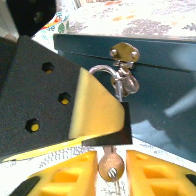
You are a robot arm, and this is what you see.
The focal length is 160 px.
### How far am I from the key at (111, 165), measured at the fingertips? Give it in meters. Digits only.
0.005

